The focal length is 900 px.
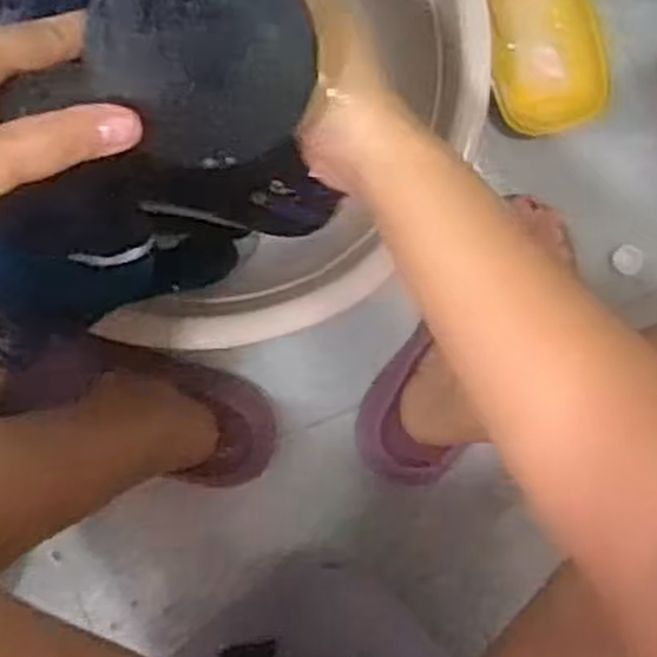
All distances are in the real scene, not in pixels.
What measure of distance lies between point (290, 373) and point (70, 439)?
23.3 cm

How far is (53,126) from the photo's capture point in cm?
33.4

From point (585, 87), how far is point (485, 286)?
0.43m

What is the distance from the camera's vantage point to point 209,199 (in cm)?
63.4

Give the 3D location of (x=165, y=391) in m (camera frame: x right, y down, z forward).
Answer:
(-0.120, 0.045, 0.697)

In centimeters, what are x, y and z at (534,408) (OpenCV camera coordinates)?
(8.2, 3.1, 35.0)

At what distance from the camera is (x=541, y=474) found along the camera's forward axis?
0.35m

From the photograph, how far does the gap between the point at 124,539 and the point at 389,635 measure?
0.849 ft

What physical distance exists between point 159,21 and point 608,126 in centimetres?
49.9

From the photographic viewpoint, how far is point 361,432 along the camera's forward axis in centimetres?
75.2

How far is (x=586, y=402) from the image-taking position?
332 millimetres

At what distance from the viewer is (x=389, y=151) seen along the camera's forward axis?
0.38 m

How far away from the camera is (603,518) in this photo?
330mm

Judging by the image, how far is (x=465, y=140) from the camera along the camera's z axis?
623mm

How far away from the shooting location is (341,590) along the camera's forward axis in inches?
26.08

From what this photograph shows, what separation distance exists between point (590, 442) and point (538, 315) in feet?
0.17

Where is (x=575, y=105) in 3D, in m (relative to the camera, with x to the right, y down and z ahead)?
(0.206, -0.185, 0.722)
